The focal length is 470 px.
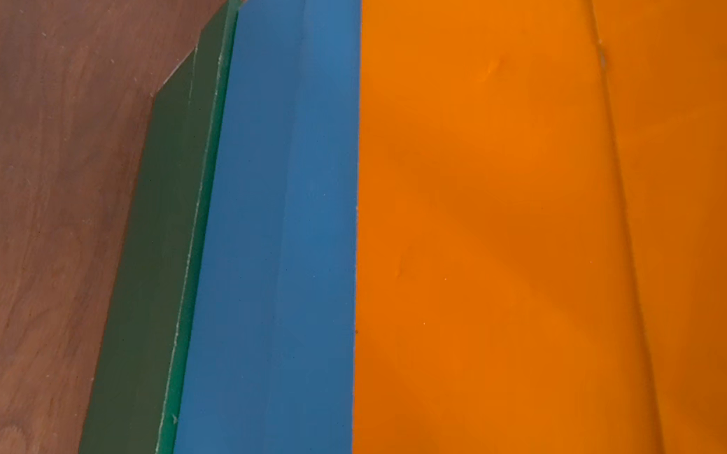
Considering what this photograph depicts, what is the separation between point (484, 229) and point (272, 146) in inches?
5.24

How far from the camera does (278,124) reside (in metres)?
0.218

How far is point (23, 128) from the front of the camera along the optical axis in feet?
1.033

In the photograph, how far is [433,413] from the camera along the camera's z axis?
3.81 inches

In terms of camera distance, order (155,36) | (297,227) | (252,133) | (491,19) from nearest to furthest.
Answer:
(491,19), (297,227), (252,133), (155,36)

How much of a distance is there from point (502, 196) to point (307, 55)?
5.29 inches

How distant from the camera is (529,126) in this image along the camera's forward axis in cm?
10.5

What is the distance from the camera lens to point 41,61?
0.333 meters

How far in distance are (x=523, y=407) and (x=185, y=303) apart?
186mm

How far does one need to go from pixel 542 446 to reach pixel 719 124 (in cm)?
6.2

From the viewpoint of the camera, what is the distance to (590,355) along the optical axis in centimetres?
8.1

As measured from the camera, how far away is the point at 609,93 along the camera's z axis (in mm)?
94

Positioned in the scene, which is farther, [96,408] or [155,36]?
[155,36]

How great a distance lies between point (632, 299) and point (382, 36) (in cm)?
10.5

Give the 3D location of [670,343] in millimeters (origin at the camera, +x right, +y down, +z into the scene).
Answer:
(51, 18, 71)

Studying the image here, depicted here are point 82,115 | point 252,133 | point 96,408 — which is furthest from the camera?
point 82,115

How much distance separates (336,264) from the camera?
0.154 m

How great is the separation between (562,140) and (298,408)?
10.6 cm

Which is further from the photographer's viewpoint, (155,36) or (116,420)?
(155,36)

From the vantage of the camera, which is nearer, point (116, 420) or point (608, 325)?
point (608, 325)

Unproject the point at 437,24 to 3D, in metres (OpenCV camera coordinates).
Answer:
(0.022, -0.053, 0.134)

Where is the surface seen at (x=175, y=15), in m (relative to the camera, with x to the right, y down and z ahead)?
(-0.150, -0.160, 0.412)

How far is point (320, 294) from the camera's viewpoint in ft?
0.509
